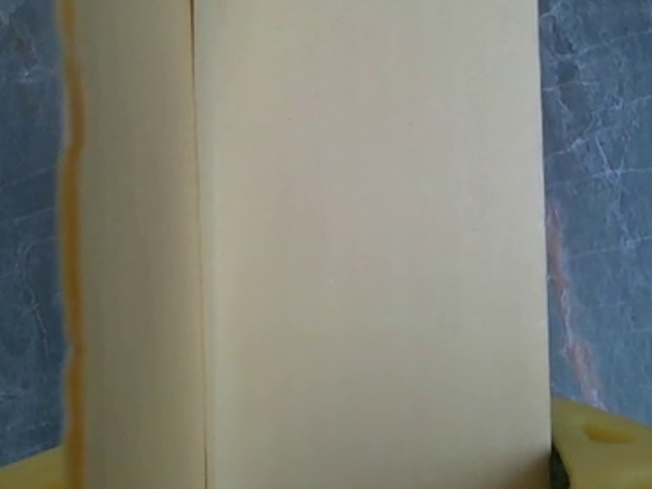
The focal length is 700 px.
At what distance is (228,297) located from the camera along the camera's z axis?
71 millimetres

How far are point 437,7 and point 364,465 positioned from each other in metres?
0.049

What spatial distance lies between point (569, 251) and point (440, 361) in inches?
4.41

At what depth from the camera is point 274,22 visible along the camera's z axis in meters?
0.071

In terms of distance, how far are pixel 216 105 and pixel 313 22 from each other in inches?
0.53

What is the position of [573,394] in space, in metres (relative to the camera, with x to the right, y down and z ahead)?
(0.062, 0.038, 0.175)

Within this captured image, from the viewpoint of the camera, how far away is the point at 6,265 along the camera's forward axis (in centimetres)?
18.4

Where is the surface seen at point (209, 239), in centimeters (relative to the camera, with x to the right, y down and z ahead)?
(-1.2, -0.1, 7.1)

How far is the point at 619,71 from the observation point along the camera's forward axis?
172 millimetres

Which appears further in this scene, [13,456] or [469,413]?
[13,456]

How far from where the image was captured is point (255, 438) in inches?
2.81

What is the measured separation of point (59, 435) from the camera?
0.184 m

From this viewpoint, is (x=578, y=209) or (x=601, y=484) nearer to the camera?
(x=601, y=484)

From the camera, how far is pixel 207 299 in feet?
0.232

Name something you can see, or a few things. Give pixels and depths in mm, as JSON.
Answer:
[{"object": "paper box", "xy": [343, 193], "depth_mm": 72}]

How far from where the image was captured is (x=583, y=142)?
173 millimetres

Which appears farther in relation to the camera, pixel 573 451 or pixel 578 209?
pixel 578 209

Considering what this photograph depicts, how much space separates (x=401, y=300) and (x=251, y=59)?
0.030 meters
